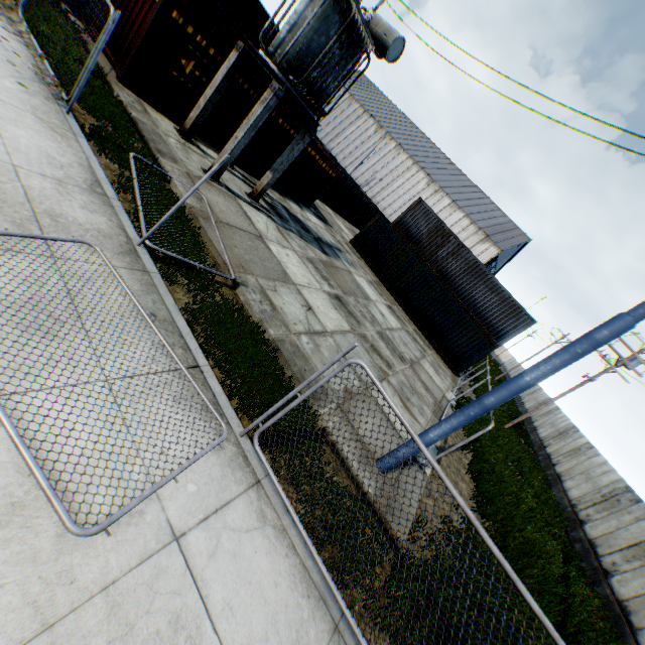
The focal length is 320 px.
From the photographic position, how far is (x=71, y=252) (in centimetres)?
448

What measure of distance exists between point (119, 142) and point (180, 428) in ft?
25.2

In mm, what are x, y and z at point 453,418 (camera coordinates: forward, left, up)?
(6152, -2490, -1836)

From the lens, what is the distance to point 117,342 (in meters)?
4.11

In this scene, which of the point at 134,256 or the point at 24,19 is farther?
the point at 24,19

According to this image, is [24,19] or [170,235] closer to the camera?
[170,235]

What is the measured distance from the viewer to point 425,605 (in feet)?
16.5

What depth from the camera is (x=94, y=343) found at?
385cm

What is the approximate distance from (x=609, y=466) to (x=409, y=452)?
20102 mm

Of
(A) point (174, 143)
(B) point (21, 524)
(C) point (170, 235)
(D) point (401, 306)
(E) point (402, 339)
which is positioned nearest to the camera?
(B) point (21, 524)

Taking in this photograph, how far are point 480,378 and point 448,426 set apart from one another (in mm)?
27525

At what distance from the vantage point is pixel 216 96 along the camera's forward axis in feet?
35.3

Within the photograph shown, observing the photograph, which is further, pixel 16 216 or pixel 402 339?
pixel 402 339

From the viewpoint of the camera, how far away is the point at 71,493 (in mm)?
2807

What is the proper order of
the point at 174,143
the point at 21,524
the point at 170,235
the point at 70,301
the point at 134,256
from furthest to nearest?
1. the point at 174,143
2. the point at 170,235
3. the point at 134,256
4. the point at 70,301
5. the point at 21,524

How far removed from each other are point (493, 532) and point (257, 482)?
900 centimetres

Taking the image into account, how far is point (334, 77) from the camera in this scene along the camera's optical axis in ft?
35.6

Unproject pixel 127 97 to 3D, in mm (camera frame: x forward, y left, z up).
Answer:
(9852, 5957, 6881)

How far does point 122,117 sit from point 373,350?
10.3 m

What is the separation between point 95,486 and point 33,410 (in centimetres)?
91

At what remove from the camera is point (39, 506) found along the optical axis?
8.55 ft

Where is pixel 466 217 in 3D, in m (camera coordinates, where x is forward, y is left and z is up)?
(46.34, -20.64, 15.13)

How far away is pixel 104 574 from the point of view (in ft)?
8.63
